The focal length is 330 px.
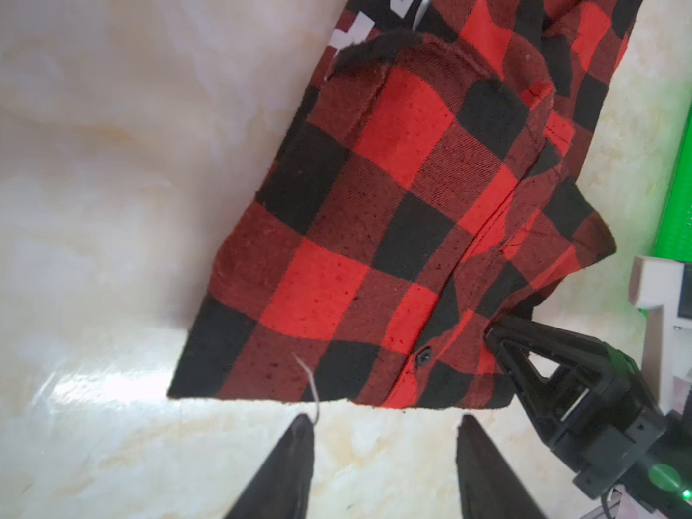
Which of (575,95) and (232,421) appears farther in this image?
(575,95)

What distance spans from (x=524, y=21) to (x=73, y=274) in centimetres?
27.1

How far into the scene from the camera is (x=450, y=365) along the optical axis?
0.229m

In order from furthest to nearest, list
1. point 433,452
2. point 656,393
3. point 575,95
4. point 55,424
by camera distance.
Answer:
1. point 433,452
2. point 575,95
3. point 656,393
4. point 55,424

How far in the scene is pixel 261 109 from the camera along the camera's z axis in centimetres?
16.2

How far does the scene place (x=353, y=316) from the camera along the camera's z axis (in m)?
0.176

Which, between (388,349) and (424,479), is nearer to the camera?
(388,349)

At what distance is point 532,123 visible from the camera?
0.573 feet

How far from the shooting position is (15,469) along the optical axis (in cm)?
15.6

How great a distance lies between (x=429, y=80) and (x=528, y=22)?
11.1 centimetres

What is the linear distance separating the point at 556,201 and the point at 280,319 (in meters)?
0.197

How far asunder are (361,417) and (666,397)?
0.625ft

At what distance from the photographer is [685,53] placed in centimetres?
34.0

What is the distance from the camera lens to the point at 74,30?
13.0 centimetres

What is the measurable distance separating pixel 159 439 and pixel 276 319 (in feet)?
0.276

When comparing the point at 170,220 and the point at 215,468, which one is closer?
the point at 170,220

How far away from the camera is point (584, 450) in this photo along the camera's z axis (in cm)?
19.0

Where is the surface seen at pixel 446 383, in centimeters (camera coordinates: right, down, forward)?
(7.3, 8.2, 23.1)

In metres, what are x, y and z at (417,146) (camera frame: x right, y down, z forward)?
(0.036, -0.052, 0.157)

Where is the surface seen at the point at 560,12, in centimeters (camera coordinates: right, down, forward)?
(16.2, -17.4, 22.4)

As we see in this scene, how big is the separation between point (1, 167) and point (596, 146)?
411 mm

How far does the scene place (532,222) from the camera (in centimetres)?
21.5

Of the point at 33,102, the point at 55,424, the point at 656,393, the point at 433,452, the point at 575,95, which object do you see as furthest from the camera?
the point at 433,452
